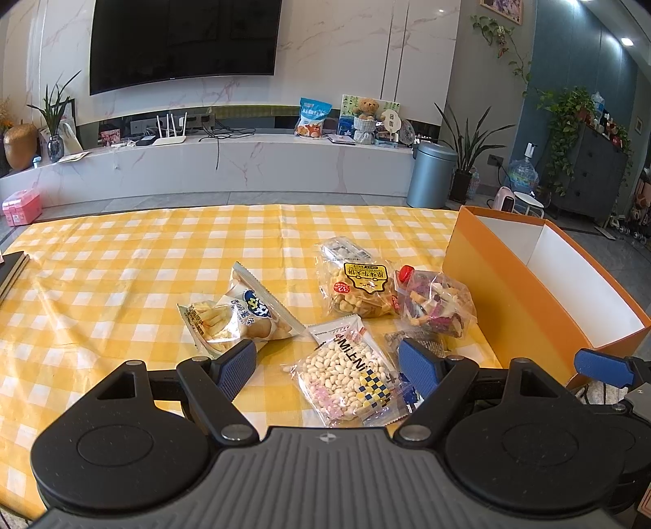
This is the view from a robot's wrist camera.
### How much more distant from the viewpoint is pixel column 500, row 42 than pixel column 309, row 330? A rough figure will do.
114 centimetres.

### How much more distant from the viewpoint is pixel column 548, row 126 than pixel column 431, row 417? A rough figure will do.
177 centimetres.

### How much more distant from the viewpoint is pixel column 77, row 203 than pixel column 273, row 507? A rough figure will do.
136 centimetres.

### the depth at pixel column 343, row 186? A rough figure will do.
174 centimetres.

